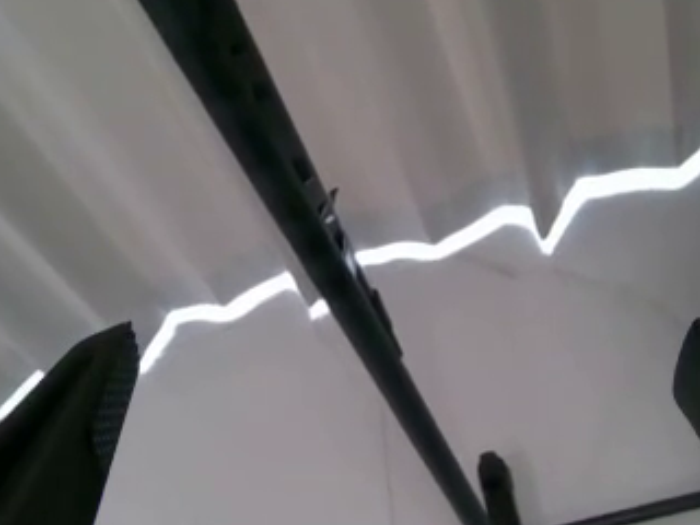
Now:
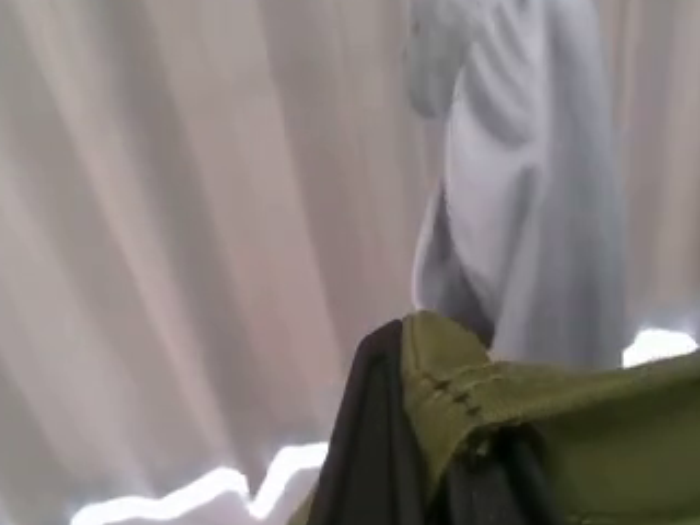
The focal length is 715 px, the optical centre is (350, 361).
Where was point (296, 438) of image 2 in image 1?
[594, 159]
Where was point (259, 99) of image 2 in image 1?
out of view
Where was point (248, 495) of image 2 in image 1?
[533, 230]
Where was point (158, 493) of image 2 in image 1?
[429, 229]
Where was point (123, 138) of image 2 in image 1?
out of view
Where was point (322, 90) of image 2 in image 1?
out of view
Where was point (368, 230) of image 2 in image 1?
out of view
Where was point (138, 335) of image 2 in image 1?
[411, 17]
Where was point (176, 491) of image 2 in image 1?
[449, 227]
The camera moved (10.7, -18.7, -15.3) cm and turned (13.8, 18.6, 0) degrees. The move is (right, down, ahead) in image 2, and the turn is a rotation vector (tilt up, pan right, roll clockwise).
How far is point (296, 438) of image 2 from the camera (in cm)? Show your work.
In image 1: (594, 159)
Lens distortion: small
With the camera's turn undone = (594, 159) rotated by (-13.8, -18.6, 0) degrees = (348, 343)
Parallax in y = 343 - 438 = -95 px
Pixels from centre = 343 - 361 = -18 px
Depth = (focal length * move down - pixels from centre * move ahead) / parallax = (715 * (-18.7) - (-18) * (-15.3)) / (-95) = (-13370.5 - 275.4) / (-95) = -13645.9 / (-95) = 143.6 cm
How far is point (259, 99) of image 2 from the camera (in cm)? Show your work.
In image 1: out of view, so can't triangulate
Depth by eye ~ 103.1 cm
